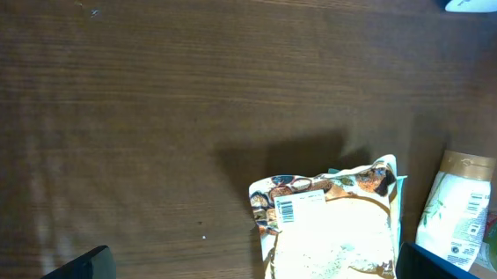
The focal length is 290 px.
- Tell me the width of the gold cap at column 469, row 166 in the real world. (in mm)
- 25 mm
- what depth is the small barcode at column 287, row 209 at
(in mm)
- 280 mm
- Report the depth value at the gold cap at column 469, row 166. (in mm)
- 304 mm
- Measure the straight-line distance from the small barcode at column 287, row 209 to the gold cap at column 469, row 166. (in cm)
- 20.4 cm
